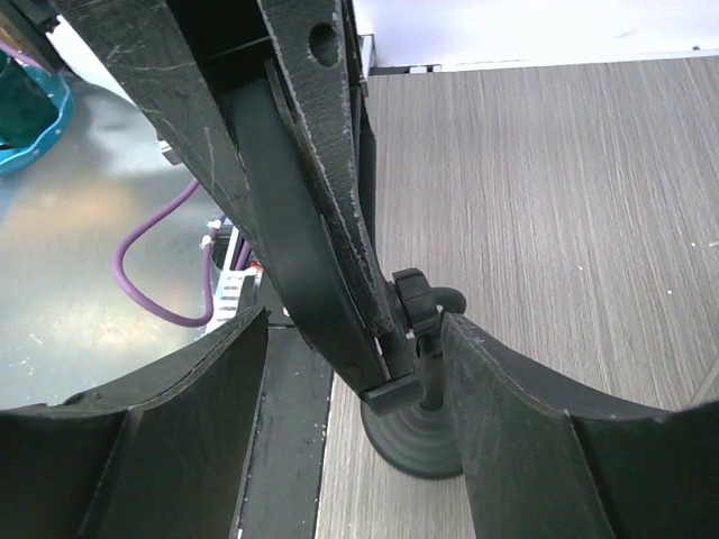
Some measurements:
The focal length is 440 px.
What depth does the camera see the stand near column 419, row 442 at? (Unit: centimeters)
34.0
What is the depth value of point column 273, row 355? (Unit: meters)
0.395
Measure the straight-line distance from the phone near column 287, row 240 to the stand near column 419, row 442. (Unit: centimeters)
28.6
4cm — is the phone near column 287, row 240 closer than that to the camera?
Nope
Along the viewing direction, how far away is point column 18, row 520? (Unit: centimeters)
4.7
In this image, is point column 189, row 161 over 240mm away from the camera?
Nope
